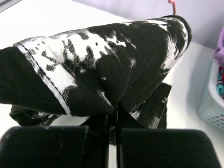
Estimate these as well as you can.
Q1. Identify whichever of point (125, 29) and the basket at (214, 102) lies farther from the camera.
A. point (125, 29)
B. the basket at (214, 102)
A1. B

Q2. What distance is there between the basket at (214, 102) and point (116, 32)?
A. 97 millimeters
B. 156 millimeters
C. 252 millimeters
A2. C

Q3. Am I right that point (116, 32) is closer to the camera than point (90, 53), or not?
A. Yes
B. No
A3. B

